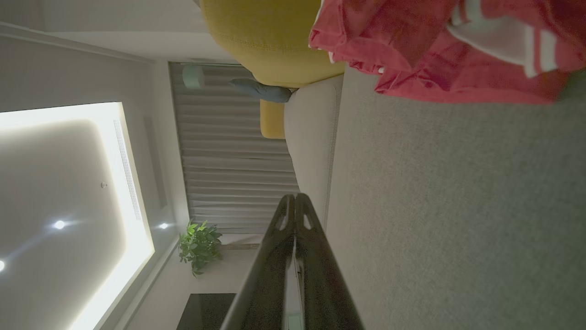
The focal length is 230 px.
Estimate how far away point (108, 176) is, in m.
2.557
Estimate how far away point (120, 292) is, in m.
2.583
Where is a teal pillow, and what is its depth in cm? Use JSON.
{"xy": [275, 94], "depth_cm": 182.1}
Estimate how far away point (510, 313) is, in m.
0.112
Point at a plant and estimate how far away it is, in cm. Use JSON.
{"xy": [200, 243], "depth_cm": 355.4}
